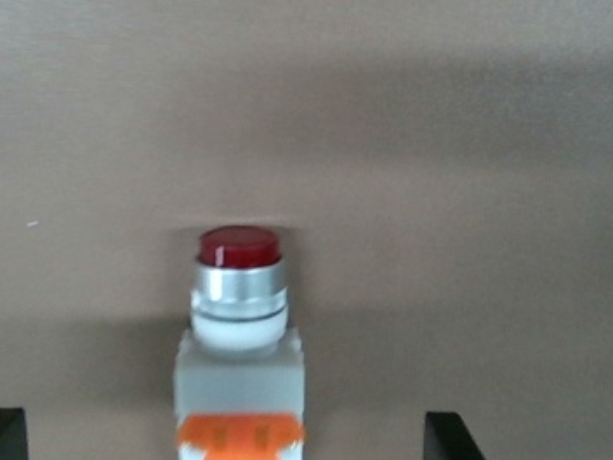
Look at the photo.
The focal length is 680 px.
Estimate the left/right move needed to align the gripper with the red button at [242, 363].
0.003 metres to the right.
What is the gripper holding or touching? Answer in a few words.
Nothing that can be seen
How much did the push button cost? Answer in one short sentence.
I can't tell its price from the photo.
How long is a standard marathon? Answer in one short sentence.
A standard marathon is about 42.2 kilometres long.
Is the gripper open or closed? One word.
Open
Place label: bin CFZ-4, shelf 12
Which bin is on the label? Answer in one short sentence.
The label says bin CFZ-4.
